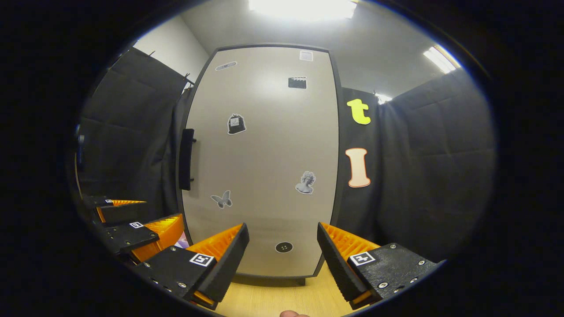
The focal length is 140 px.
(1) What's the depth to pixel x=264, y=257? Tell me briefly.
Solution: It's 278 mm away.
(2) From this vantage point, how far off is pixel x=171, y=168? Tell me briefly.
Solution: That's 797 mm.
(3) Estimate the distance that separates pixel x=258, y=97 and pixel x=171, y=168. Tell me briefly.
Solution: About 950 mm, straight-line.
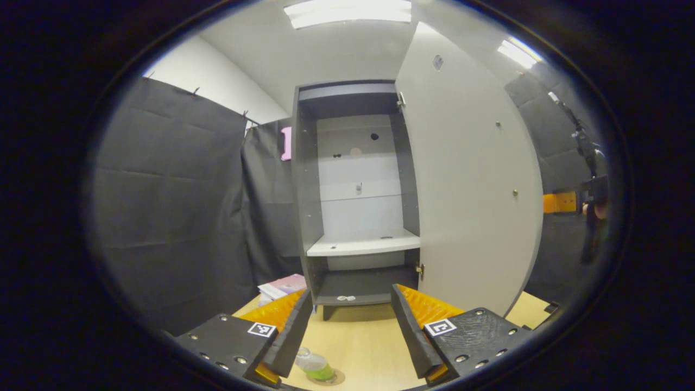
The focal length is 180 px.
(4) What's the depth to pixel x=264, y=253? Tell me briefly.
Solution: It's 1094 mm away.
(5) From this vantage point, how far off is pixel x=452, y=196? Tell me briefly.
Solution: That's 314 mm.
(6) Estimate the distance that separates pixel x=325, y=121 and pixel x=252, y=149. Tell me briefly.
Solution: About 800 mm, straight-line.
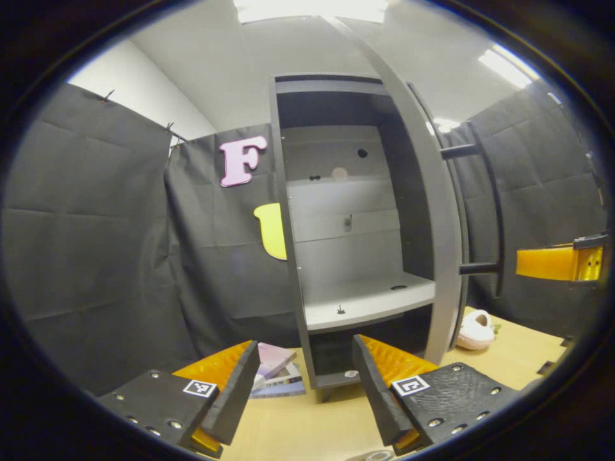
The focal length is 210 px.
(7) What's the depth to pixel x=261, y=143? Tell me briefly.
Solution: It's 1105 mm away.
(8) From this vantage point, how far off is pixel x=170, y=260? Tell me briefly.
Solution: That's 892 mm.
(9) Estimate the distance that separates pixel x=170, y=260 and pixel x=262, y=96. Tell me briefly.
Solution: About 2465 mm, straight-line.
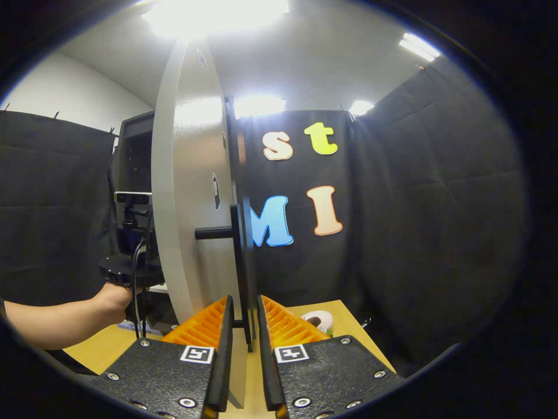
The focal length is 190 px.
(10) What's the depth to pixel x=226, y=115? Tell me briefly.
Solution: It's 401 mm away.
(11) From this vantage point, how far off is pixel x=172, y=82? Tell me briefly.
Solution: That's 105 mm.
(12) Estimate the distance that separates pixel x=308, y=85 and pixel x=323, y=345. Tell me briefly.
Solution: About 2277 mm, straight-line.
